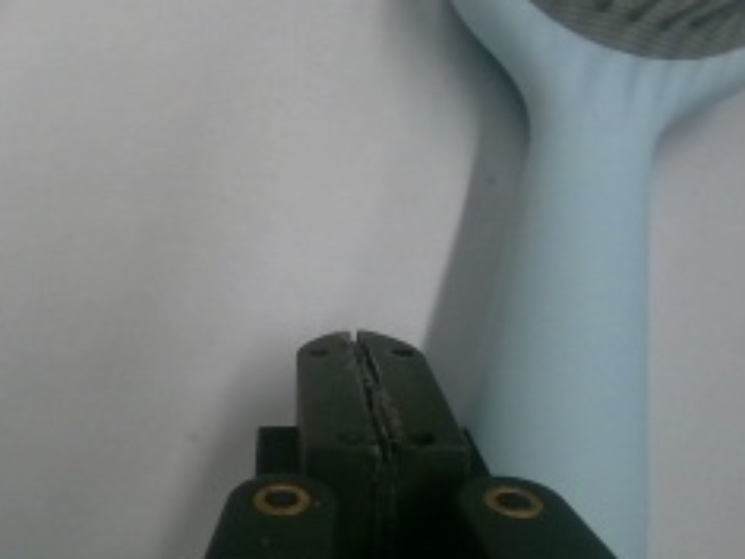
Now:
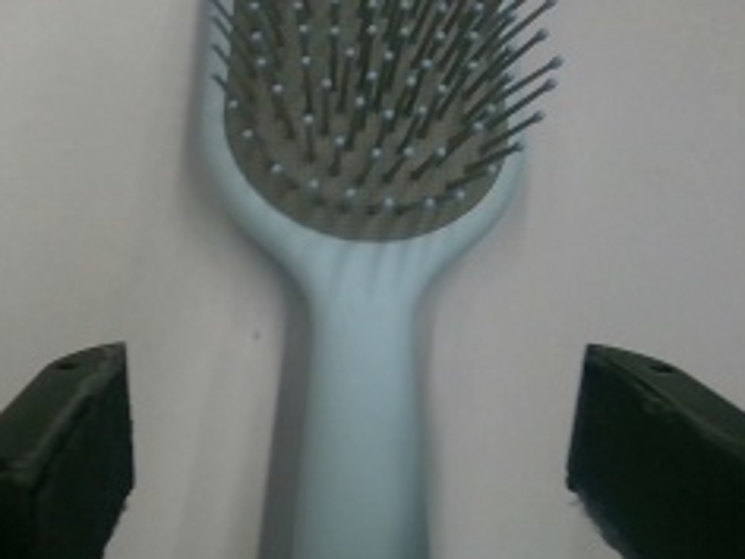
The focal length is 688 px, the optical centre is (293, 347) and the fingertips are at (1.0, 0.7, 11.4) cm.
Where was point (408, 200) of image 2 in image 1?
[678, 13]
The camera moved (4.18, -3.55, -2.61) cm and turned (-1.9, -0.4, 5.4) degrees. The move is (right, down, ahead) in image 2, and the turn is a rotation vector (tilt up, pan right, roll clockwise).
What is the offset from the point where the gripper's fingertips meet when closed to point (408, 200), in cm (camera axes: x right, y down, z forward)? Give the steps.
Same point in image 1: (678, 13)
Lens distortion: small
With the camera's turn undone = (678, 13) rotated by (1.9, 0.4, -5.4) degrees = (656, -53)
Parallax in y = -53 - 200 = -253 px
Pixels from centre = -53 - 347 = -400 px
Depth = (focal length * move down - pixels from centre * move ahead) / parallax = (688 * (-3.55) - (-400) * (-2.61)) / (-253) = (-2442.4 - 1044) / (-253) = -3486.4 / (-253) = 13.8 cm
Right of the camera = (x - centre x) * depth / focal length = (408 - 293) * 13.8 / 688 = 2.3 cm
Down from the camera = (y - centre y) * depth / focal length = (200 - 347) * 13.8 / 688 = -2.9 cm
From the fingertips = (right, down, depth) - fingertips = (2.3, -2.9, 13.8) - (1.0, 0.7, 11.4) = (1.3, -3.6, 2.4) cm
Between the fingers? no
